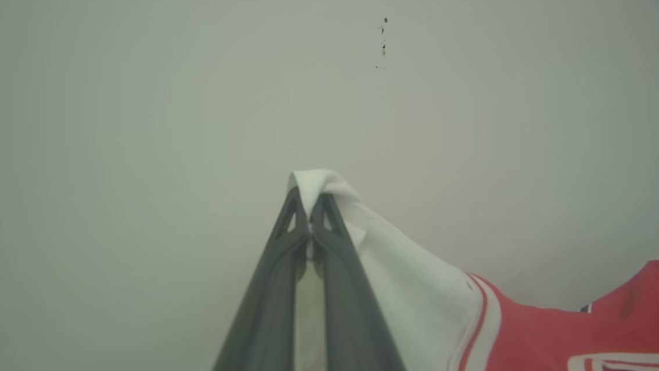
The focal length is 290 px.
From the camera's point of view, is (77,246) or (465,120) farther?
(465,120)

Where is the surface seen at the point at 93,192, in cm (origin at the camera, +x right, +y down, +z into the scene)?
(-21.6, 0.7, 24.7)

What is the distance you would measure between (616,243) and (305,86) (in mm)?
504

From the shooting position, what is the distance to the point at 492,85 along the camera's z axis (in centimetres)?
32.1

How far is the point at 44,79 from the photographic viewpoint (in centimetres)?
22.6

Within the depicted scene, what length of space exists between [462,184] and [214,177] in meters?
0.269

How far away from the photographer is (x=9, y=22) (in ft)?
0.698

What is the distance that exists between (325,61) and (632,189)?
480 mm

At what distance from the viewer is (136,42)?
239 mm

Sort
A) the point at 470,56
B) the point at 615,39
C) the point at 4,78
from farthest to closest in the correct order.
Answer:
the point at 615,39, the point at 470,56, the point at 4,78

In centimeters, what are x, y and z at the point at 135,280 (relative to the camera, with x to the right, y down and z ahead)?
(-18.7, 9.2, 26.6)

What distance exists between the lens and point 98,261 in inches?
10.09

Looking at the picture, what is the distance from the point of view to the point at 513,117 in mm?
333

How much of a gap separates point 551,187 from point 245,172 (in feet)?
1.279

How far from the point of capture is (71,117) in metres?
0.235

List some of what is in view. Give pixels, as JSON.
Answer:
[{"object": "garment", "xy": [530, 346]}]

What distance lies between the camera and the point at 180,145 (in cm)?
25.9

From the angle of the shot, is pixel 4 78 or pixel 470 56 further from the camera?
pixel 470 56
